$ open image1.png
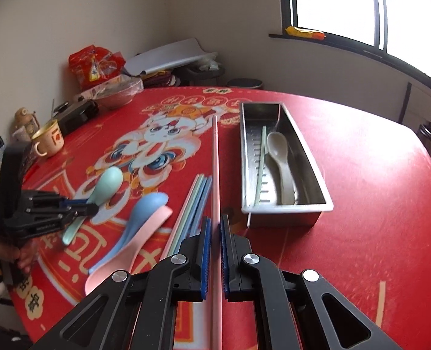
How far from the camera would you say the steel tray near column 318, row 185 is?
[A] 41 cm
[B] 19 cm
B
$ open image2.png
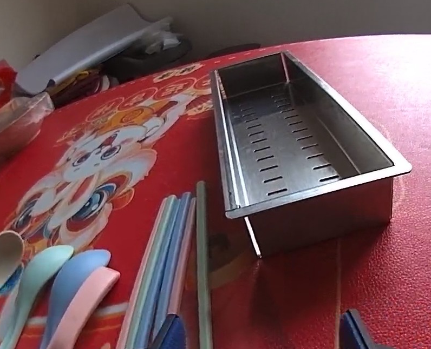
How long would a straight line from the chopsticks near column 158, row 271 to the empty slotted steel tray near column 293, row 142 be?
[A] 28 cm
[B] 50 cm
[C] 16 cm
C
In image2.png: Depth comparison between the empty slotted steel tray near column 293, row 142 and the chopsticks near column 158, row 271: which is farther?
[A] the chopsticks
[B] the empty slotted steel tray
B
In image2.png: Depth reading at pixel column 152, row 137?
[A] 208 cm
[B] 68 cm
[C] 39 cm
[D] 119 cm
C
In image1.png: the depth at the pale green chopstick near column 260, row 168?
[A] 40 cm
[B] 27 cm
B
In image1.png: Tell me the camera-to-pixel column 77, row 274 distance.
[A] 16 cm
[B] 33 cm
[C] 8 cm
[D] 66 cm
A
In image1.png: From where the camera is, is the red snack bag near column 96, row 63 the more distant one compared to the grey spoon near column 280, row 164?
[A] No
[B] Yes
B
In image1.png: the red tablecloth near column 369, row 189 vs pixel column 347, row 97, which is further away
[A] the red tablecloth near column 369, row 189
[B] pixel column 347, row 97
B
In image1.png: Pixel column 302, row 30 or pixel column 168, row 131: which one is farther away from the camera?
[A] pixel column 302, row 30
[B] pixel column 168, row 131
A
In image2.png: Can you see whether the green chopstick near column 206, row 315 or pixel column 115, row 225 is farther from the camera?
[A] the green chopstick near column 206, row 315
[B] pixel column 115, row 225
B
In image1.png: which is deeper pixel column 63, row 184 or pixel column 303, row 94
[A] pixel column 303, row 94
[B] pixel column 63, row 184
A
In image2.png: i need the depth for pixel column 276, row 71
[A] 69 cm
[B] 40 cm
B
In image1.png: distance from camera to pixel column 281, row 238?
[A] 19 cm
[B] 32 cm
A
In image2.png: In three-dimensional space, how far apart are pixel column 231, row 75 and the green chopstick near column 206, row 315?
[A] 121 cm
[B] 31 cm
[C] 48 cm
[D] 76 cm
B
